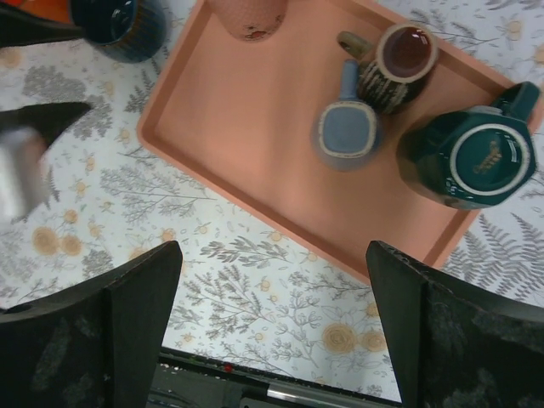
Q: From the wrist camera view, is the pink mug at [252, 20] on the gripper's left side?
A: yes
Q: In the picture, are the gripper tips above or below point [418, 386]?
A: above
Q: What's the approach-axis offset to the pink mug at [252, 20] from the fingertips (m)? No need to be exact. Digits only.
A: 0.24
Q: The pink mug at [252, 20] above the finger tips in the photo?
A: yes
